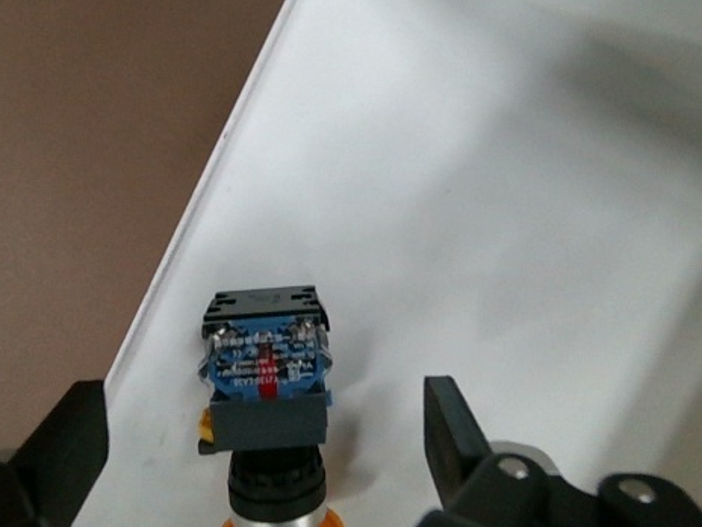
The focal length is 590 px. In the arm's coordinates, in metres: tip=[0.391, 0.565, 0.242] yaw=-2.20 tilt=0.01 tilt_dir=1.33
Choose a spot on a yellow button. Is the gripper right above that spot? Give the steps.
Yellow button: pixel (267, 379)
Where the gripper would land: (268, 378)
Error right in the picture ≈ -0.001 m
Error up in the picture ≈ -0.001 m
Picture right, in the arm's axes = (cos(yaw), sin(yaw)) = (cos(-2.20), sin(-2.20)) = (-0.589, -0.808)
Picture up, in the arm's axes = (-sin(yaw), cos(yaw)) = (0.808, -0.589)
Move = error right · picture right + error up · picture up = -0.001 · (-0.589, -0.808) + (-0.001) · (0.808, -0.589) = (0.000, 0.001) m
Goal = tip + move = (0.391, 0.565) + (0.000, 0.001) = (0.391, 0.566) m
Distance to move = √(0.000² + 0.001²) = 0.001 m
Lined up (within 0.02 m)? 0.001 < 0.02, so yes
